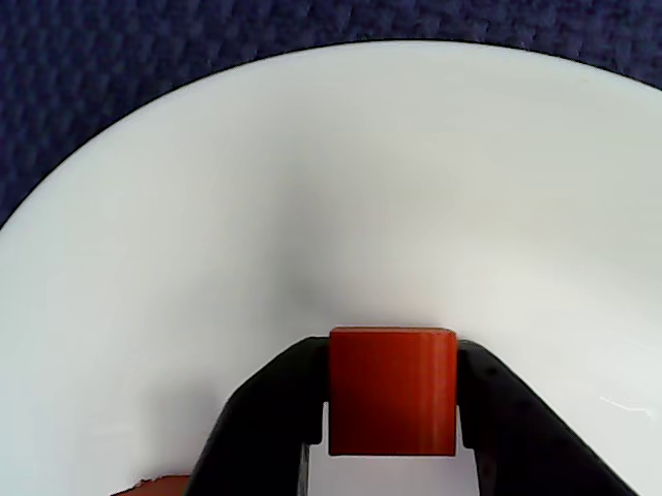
Pick the farther one: the surface at (x=393, y=354) or the surface at (x=71, y=419). Reply in plain English.

I'd go with the surface at (x=71, y=419).

What is the direct line distance between the surface at (x=644, y=130) and the surface at (x=393, y=354) in centimeters? Reply in plain English.

I get 6.0 centimeters.

How far back from the lens is the surface at (x=68, y=286) in centimeters? Reply in plain English.

12.2 centimeters or so.

Measure the surface at (x=71, y=419) to the surface at (x=68, y=286), straight line. (Unit: centimeters) Reply in plain English.

It's about 3.4 centimeters.

what depth is the surface at (x=644, y=130) at
(Unit: centimeters) Reply in plain English.

It's roughly 9.0 centimeters from the lens.

Looking at this photo, what's the depth of the surface at (x=302, y=59) in centimeters? Reply in plain English.

It's about 10.9 centimeters away.

what depth is the surface at (x=422, y=378) at
(Unit: centimeters) Reply in plain English.

9.2 centimeters.

